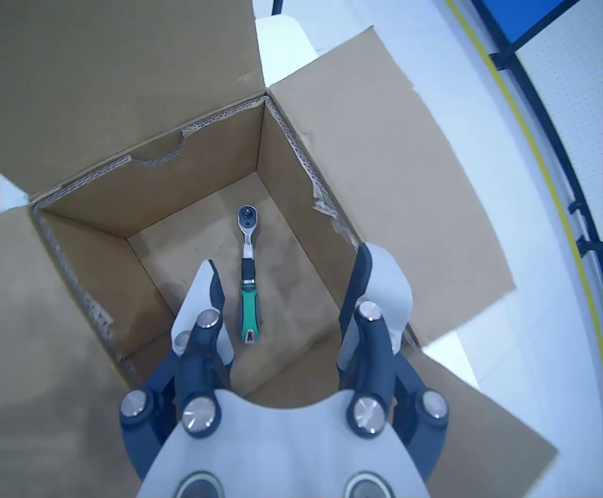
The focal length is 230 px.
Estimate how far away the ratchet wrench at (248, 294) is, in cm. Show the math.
Actual size: about 19.9 cm
Edges: (247, 204), (250, 344)
Apparent size = sqrt((250 - 247)^2 + (344 - 204)^2) = 140 px
Distance = focal length * actual size / apparent size = 230 * 19.9 / 140 = 32.7 cm
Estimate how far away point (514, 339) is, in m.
1.27
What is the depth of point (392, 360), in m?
0.07
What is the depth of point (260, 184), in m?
0.36
